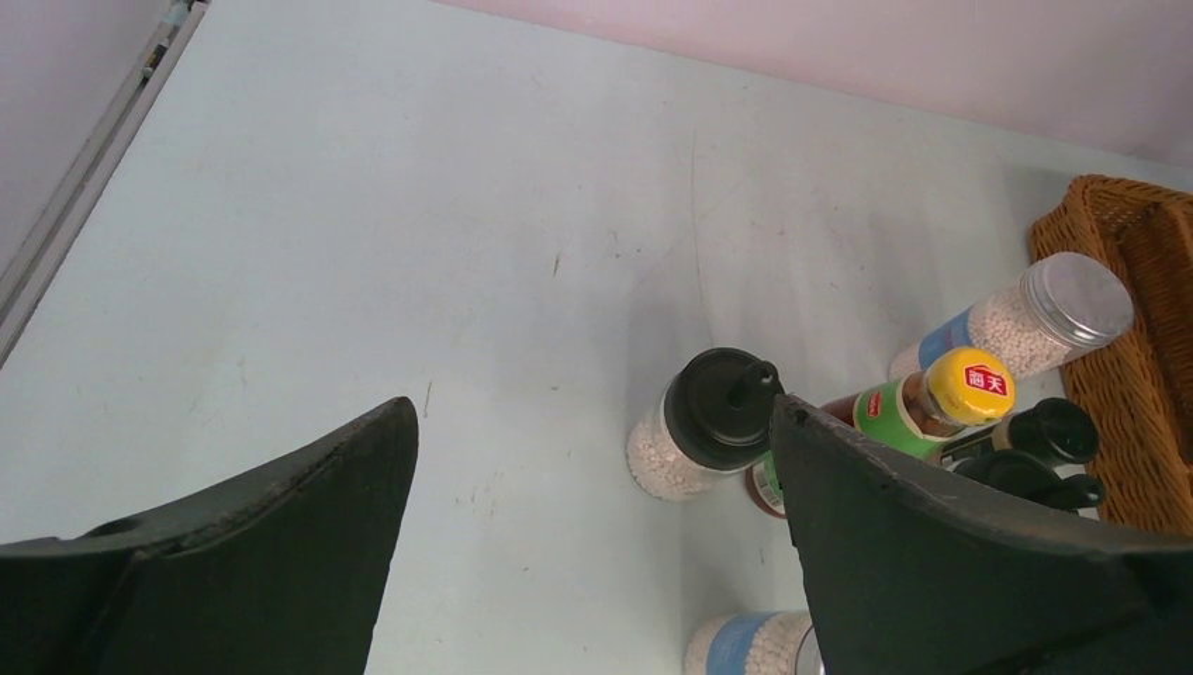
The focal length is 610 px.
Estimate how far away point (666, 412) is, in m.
0.324
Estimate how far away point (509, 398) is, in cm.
40.6
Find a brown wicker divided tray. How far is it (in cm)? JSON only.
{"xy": [1120, 221], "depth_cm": 56.8}
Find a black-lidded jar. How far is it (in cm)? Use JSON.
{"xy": [702, 435], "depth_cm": 30.4}
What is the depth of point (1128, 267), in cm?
56.4
